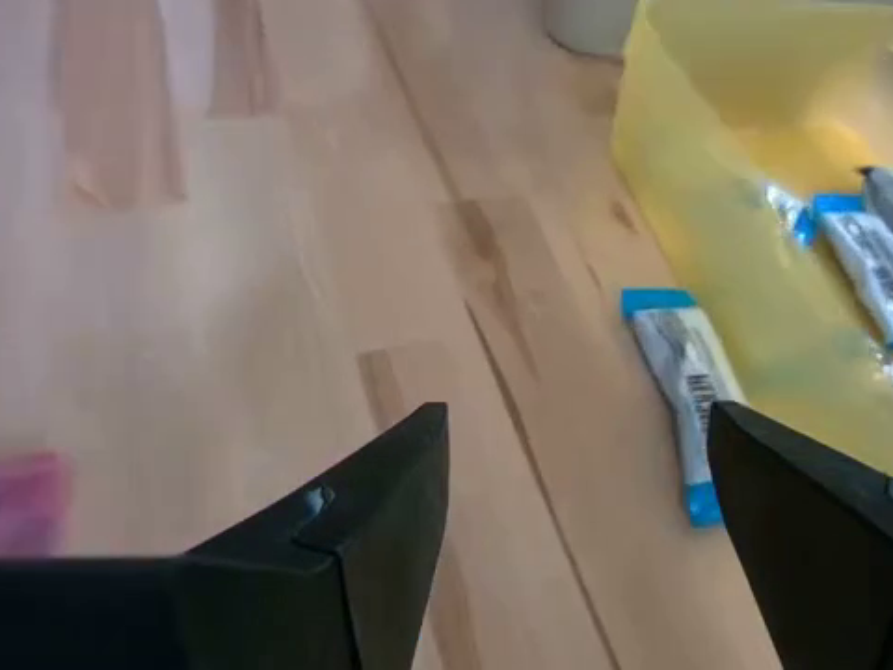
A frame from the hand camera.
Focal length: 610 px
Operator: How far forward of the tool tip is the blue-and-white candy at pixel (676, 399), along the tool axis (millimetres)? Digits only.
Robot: 92
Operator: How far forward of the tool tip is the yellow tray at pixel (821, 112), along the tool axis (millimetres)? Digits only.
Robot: 269
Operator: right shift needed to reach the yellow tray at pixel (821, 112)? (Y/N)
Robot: Y.
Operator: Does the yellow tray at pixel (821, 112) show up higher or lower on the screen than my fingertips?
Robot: Higher.
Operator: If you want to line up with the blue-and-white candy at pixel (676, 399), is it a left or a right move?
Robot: right
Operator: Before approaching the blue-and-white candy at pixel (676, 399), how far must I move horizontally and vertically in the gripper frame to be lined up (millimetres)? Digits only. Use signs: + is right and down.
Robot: 37, 39
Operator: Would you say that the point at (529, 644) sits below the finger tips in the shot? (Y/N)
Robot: Y.
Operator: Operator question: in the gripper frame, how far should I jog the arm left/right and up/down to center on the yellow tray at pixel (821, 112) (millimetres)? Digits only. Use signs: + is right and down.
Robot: 151, -52
